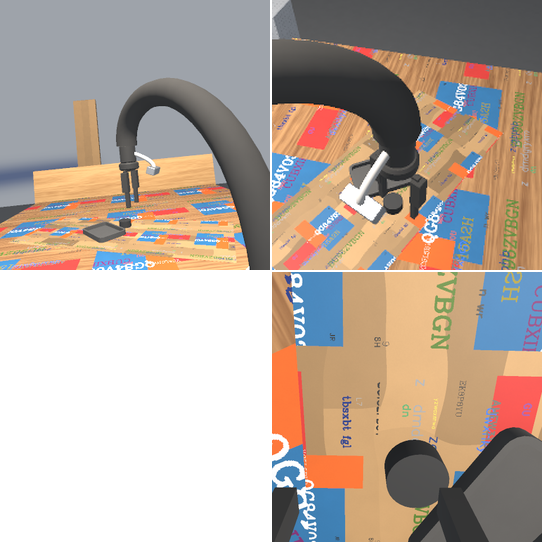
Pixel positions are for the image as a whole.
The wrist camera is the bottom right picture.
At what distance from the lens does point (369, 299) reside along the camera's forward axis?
0.484 feet

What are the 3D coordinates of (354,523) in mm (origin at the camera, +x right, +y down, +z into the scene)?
(-41, 89, 198)

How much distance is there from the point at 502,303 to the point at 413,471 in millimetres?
112

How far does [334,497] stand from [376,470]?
0.039 m

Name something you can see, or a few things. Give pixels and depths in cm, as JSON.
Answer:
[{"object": "cylinder", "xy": [415, 474], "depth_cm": 16.7}, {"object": "tray", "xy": [523, 492], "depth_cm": 20.5}]

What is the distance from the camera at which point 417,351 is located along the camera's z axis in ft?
0.530

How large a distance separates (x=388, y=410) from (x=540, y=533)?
0.158 m

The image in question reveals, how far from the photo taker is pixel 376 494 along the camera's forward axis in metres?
0.192

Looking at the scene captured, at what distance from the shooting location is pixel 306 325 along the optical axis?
147mm

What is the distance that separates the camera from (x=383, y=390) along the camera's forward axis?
0.167 m

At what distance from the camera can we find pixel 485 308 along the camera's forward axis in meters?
0.159

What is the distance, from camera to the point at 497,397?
17.9 centimetres

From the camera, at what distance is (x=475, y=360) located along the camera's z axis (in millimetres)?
169

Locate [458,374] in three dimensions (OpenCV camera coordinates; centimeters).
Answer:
(3.2, -2.1, 17.0)
